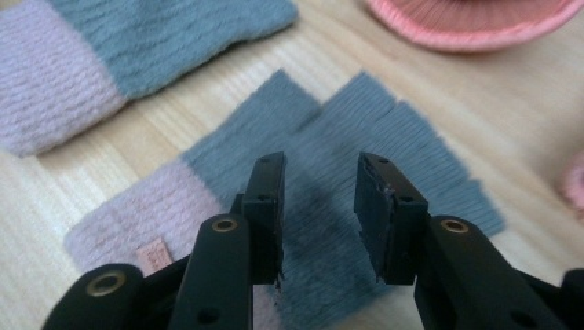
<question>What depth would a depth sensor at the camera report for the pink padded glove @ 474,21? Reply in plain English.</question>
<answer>In camera coordinates, the pink padded glove @ 474,21 has a depth of 0.149 meters.</answer>
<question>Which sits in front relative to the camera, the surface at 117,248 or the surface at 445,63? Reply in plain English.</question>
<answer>Between the surface at 445,63 and the surface at 117,248, the nearer to the camera turns out to be the surface at 117,248.</answer>
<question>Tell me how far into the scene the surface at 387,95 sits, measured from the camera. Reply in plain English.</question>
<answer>Relative to the camera, the surface at 387,95 sits at a depth of 0.141 meters.</answer>
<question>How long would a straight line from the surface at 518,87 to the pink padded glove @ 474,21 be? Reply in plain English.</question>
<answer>The surface at 518,87 and the pink padded glove @ 474,21 sit about 0.044 meters from each other.</answer>
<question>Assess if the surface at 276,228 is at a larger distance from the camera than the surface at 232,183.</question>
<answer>no</answer>
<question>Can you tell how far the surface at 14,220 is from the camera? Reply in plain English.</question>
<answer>Seen from the camera, the surface at 14,220 lies at a depth of 0.129 meters.</answer>
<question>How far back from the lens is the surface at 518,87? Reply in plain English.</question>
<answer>The distance from the camera to the surface at 518,87 is 0.160 meters.</answer>
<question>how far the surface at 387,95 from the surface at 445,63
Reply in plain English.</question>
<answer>A string stretched from the surface at 387,95 to the surface at 445,63 would measure 0.051 meters.</answer>
